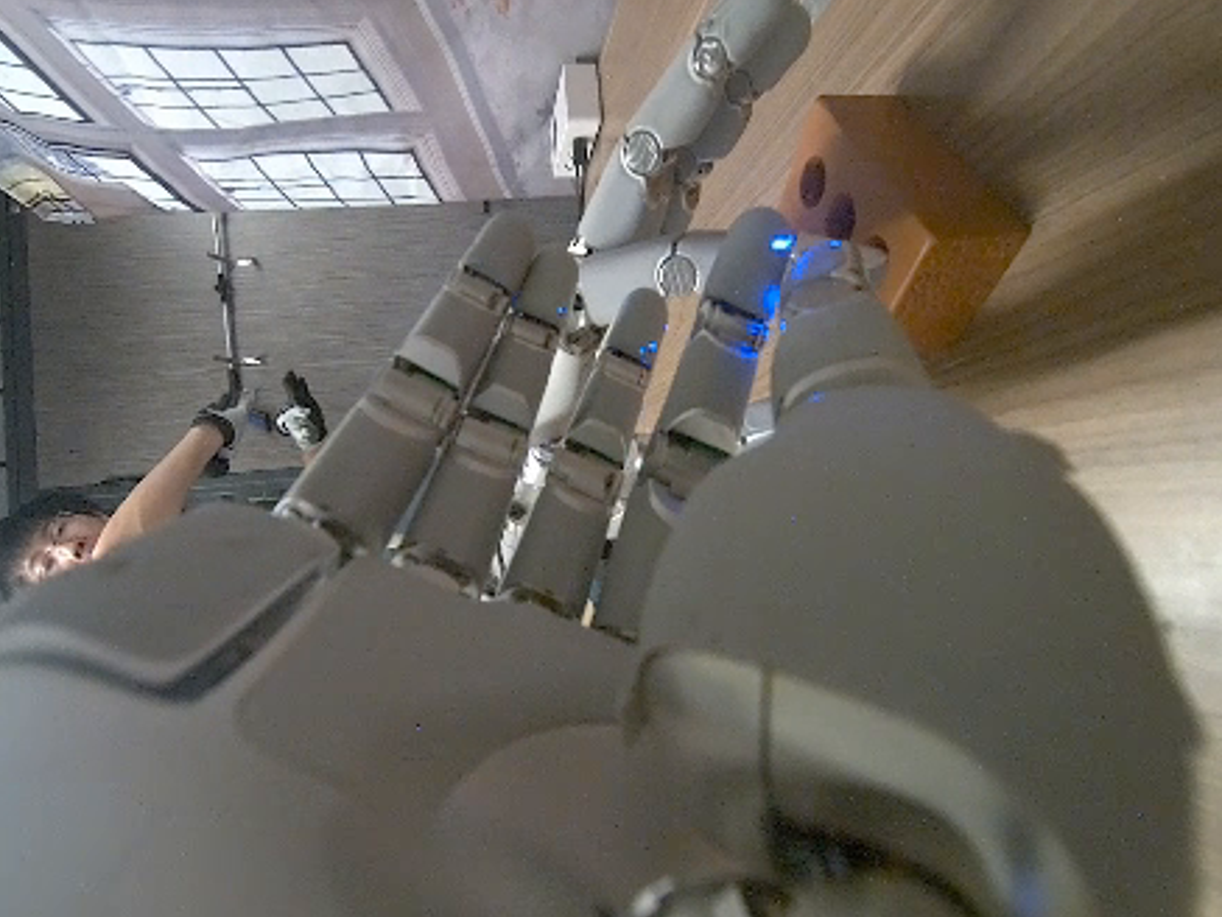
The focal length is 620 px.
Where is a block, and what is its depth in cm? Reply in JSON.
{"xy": [913, 197], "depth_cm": 23.0}
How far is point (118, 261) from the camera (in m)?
2.056
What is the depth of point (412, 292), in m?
2.160
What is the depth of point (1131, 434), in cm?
19.4
